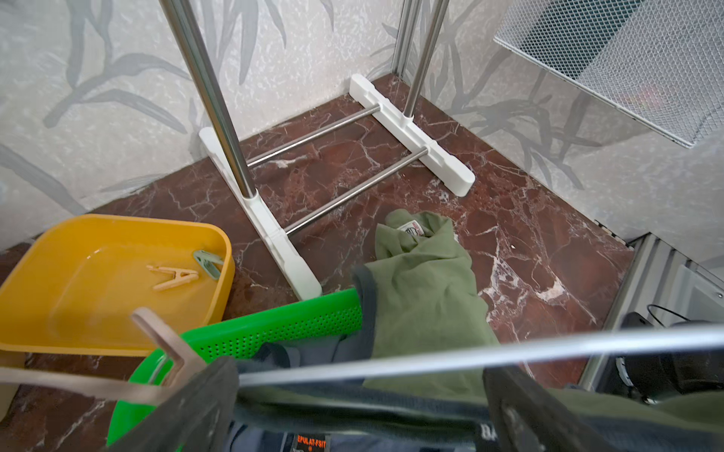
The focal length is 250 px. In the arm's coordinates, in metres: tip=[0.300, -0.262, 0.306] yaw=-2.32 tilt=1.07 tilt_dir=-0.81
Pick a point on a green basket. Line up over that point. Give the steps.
Green basket: at (330, 314)
Where the gripper would land: (336, 398)
Gap right in the picture ~ -0.013 m
Gap up in the picture ~ 0.078 m
Picture right, in the arm's axes = (cos(yaw), sin(yaw)) = (cos(-2.32), sin(-2.32)) = (-0.681, -0.732)
Picture up, in the arm's axes = (-sin(yaw), cos(yaw)) = (0.732, -0.681)
Move = gap right * picture right + gap up * picture up = -0.013 * (-0.681, -0.732) + 0.078 * (0.732, -0.681) = (0.066, -0.044) m
Goal = tip + move = (0.300, -0.262) + (0.066, -0.044) = (0.366, -0.306) m
Distance to move = sqrt(0.066**2 + (-0.044)**2) = 0.079 m
Lined up to begin with (within 0.02 m)? 0.079 >= 0.02, so no
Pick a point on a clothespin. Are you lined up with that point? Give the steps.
Clothespin: at (184, 275)
Where the gripper would land: (336, 398)
Gap right in the picture ~ -0.235 m
Gap up in the picture ~ 0.146 m
Picture right, in the arm's axes = (cos(yaw), sin(yaw)) = (cos(-2.32), sin(-2.32)) = (-0.681, -0.732)
Picture up, in the arm's axes = (-sin(yaw), cos(yaw)) = (0.732, -0.681)
Move = gap right * picture right + gap up * picture up = -0.235 * (-0.681, -0.732) + 0.146 * (0.732, -0.681) = (0.267, 0.073) m
Goal = tip + move = (0.300, -0.262) + (0.267, 0.073) = (0.567, -0.189) m
Distance to move = sqrt(0.267**2 + 0.073**2) = 0.277 m
Lined up (within 0.02 m)? 0.277 >= 0.02, so no
